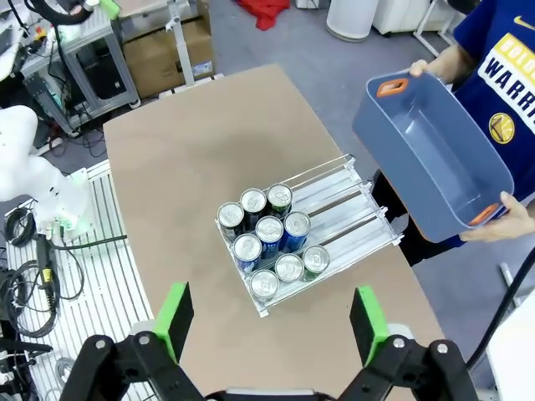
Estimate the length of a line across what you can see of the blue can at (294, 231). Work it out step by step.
Physical size ~ 4.3 cm
Opposite edges: (284, 230), (307, 234)
Apparent size = sqrt((307 - 284)**2 + (234 - 230)**2) = 23 px
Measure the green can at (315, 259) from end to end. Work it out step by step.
Physical size ~ 5.7 cm
Opposite edges: (315, 245), (317, 276)
Apparent size = sqrt((317 - 315)**2 + (276 - 245)**2) = 31 px
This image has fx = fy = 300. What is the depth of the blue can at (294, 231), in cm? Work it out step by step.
Depth = focal length * physical size / apparent size = 300 * 4.3 / 23 = 56.1 cm
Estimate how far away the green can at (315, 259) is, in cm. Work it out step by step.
Depth = focal length * physical size / apparent size = 300 * 5.7 / 31 = 55.2 cm
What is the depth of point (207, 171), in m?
0.75
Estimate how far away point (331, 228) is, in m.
0.70
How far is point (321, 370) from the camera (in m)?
0.58
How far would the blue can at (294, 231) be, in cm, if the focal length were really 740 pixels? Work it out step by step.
Depth = focal length * physical size / apparent size = 740 * 4.3 / 23 = 138.3 cm
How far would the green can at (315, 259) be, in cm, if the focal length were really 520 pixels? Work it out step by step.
Depth = focal length * physical size / apparent size = 520 * 5.7 / 31 = 95.6 cm
